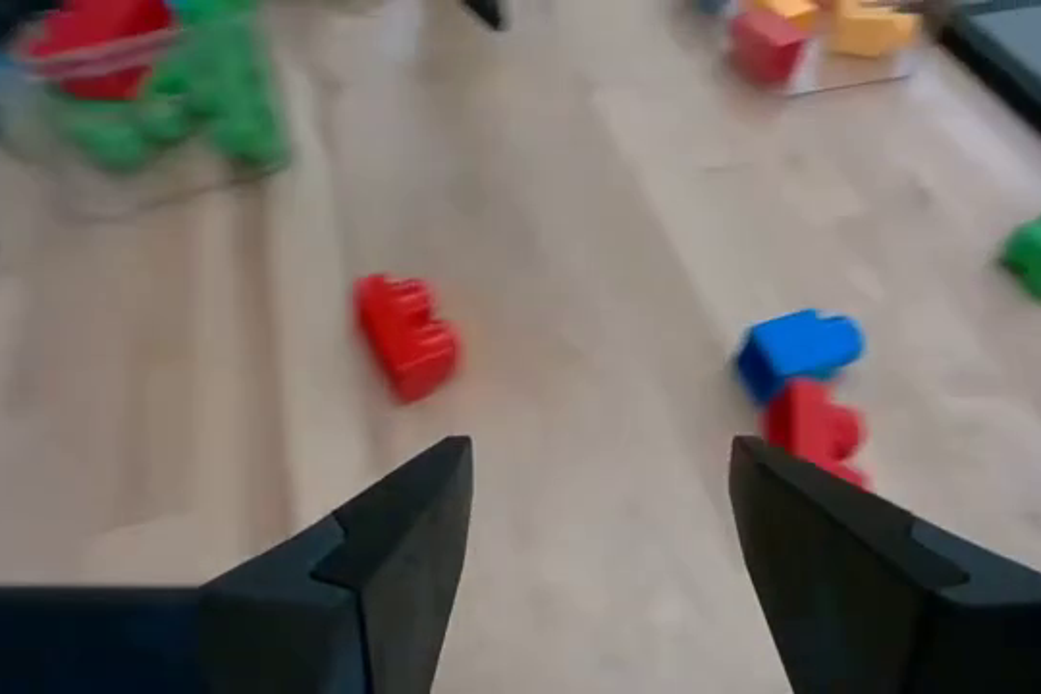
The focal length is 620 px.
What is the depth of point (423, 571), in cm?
7.7
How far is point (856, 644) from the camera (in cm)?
6.9
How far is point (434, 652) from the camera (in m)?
0.085
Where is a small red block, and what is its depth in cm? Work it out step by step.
Location: (766, 39)
Endpoints: (731, 32), (796, 61)
Size in the image = √((796 - 731)² + (61 - 32)²) = 71 px
Actual size ≈ 5.5 cm
Distance = focal length × actual size / size in the image = 620 × 5.5 / 71 = 48.0 cm
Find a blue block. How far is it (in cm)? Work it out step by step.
Location: (797, 346)
Endpoints: (739, 372), (858, 325)
Size in the image = √((858 - 739)² + (372 - 325)²) = 128 px
Actual size ≈ 6.3 cm
Distance = focal length × actual size / size in the image = 620 × 6.3 / 128 = 30.5 cm
